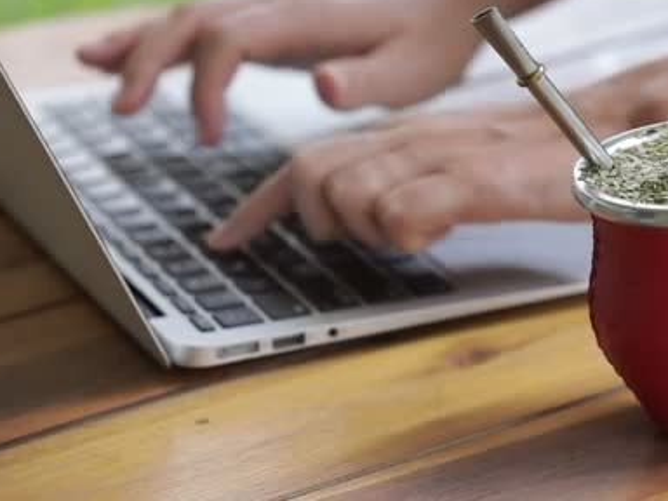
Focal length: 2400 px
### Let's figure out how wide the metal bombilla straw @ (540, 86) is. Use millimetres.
7

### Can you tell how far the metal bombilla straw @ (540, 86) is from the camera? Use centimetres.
78.4

